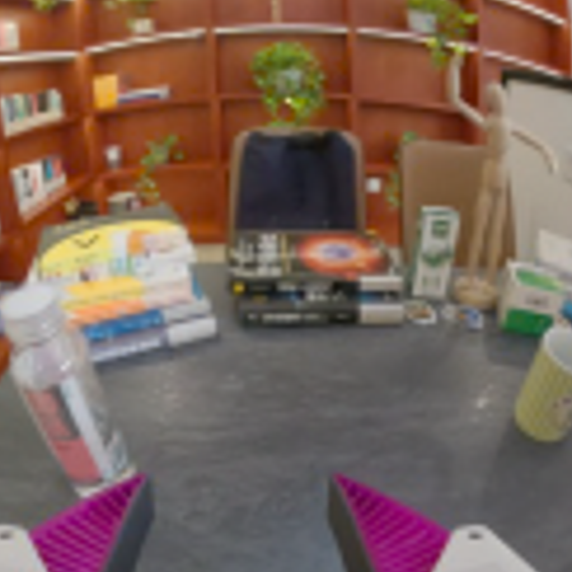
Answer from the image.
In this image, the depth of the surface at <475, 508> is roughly 29 centimetres.
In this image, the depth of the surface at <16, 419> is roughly 36 centimetres.
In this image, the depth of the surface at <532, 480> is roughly 30 centimetres.
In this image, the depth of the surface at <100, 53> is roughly 213 centimetres.
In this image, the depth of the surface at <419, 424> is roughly 38 centimetres.
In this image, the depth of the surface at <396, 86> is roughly 225 centimetres.
